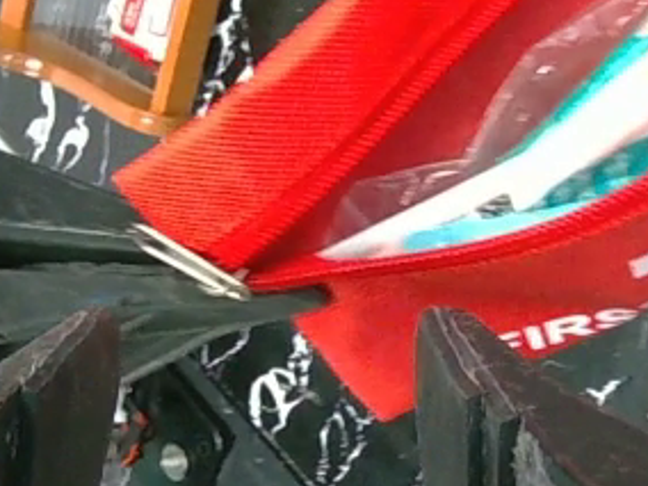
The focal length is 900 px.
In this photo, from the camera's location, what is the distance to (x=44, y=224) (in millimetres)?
177

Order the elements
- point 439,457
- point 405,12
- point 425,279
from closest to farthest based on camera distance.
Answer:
point 439,457 < point 405,12 < point 425,279

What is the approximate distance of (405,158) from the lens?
17.2 centimetres

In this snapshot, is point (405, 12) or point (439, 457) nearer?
point (439, 457)

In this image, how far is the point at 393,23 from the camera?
15.2 centimetres

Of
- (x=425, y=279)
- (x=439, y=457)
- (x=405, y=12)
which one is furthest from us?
(x=425, y=279)

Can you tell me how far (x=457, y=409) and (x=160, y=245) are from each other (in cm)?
9.0

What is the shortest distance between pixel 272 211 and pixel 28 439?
0.08 meters

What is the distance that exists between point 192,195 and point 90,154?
392 mm

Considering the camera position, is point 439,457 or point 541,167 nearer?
point 439,457

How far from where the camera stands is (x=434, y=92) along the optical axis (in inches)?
6.39

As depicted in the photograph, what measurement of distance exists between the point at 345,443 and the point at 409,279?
0.24 meters

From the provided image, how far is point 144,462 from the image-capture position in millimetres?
507

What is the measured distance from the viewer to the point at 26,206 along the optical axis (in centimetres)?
17.7

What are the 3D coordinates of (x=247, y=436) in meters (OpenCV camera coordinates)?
(-0.039, 0.098, 0.455)

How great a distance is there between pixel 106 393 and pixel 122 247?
5.3cm

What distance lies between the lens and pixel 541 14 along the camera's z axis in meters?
0.16

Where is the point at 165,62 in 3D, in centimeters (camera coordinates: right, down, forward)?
(-7.8, -8.9, 44.1)

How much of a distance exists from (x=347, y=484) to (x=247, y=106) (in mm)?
286

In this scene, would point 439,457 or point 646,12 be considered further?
point 646,12

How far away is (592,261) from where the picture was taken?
17.1 cm

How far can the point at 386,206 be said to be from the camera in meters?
0.17

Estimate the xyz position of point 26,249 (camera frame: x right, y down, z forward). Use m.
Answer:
(-0.060, 0.001, 0.180)
